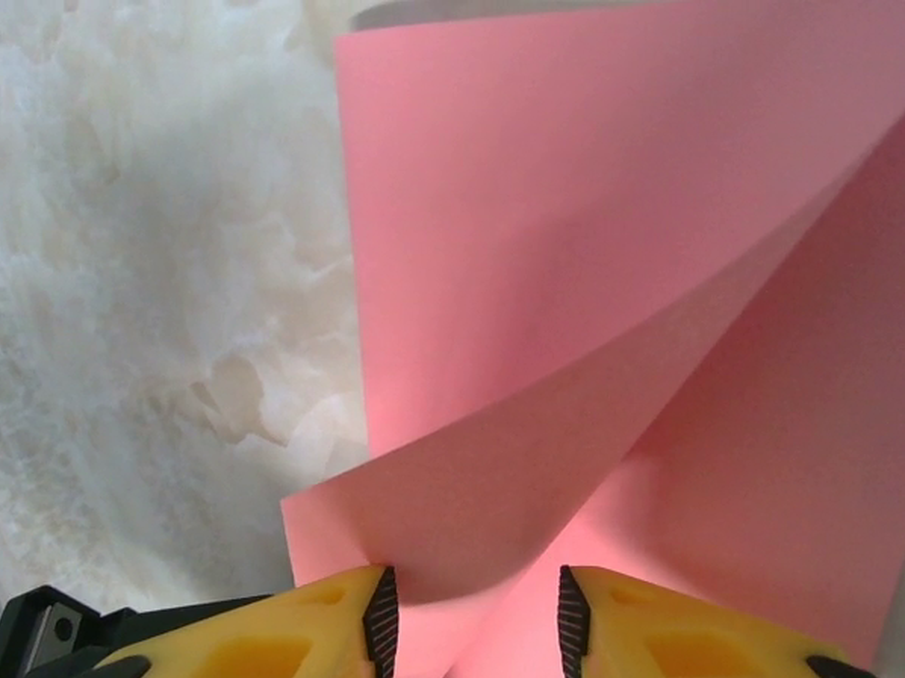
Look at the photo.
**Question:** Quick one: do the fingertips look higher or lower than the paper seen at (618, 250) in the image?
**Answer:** Lower.

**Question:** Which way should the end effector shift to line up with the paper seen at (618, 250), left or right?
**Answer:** Right.

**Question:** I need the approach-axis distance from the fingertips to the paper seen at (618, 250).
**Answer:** 1.7 centimetres.

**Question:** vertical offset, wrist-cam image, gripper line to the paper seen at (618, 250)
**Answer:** Up 5.0 centimetres.

